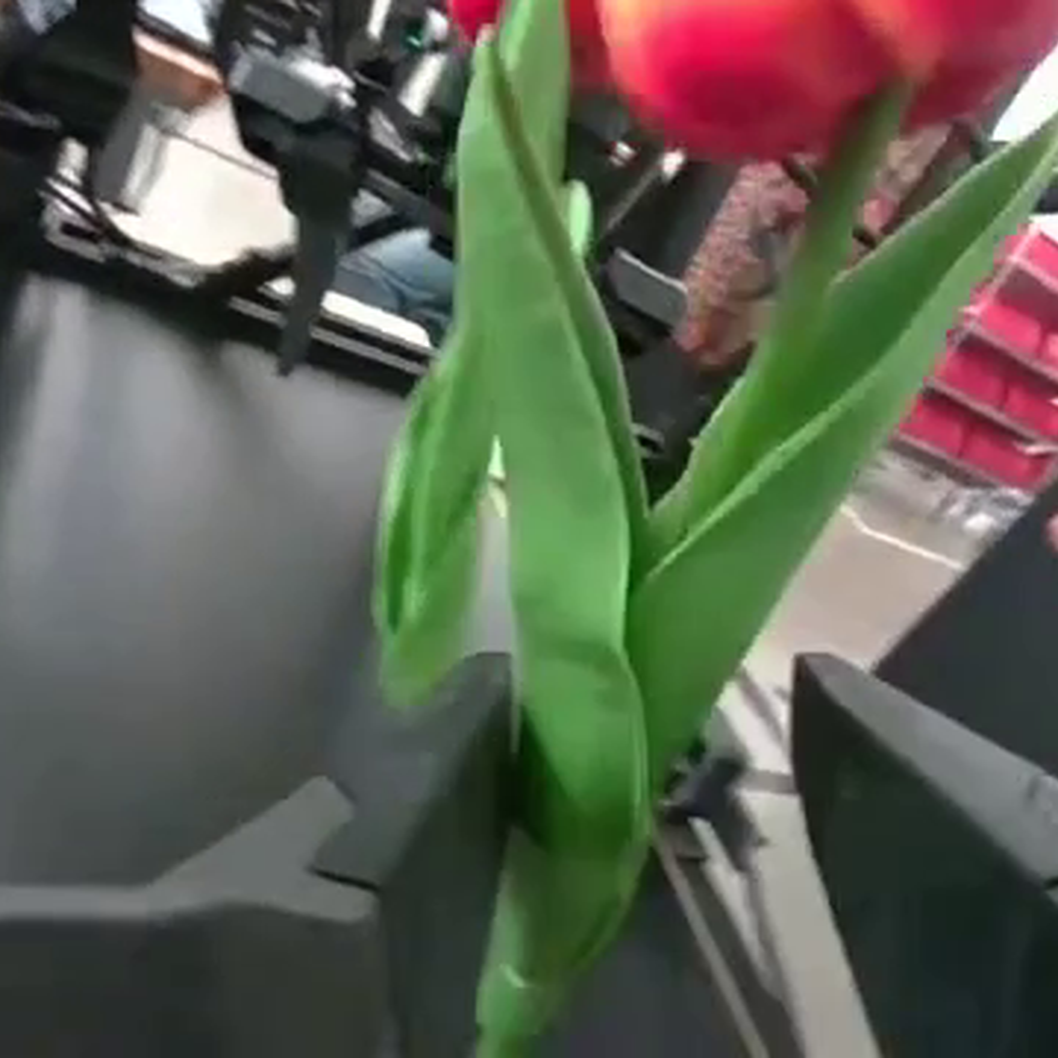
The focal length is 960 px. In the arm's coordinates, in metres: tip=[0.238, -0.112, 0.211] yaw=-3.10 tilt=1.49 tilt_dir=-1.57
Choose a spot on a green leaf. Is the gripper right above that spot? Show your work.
Green leaf: at (562, 794)
Spot straight below the gripper: (663, 702)
Offset right in the image ≈ -0.007 m
Offset up in the image ≈ -0.011 m
Image right, in the arm's axes = (cos(yaw), sin(yaw)) = (cos(-3.10), sin(-3.10)) = (-0.999, -0.042)
Image up, in the arm's axes = (-sin(yaw), cos(yaw)) = (0.042, -0.999)
Move = offset right × image right + offset up × image up = -0.007 × (-0.999, -0.042) + (-0.011) × (0.042, -0.999) = (0.007, 0.011) m
Goal = tip + move = (0.238, -0.112) + (0.007, 0.011) = (0.245, -0.101) m
Distance to move = √(0.007² + 0.011²) = 0.013 m
Lined up (within 0.02 m)? 0.013 < 0.02, so yes
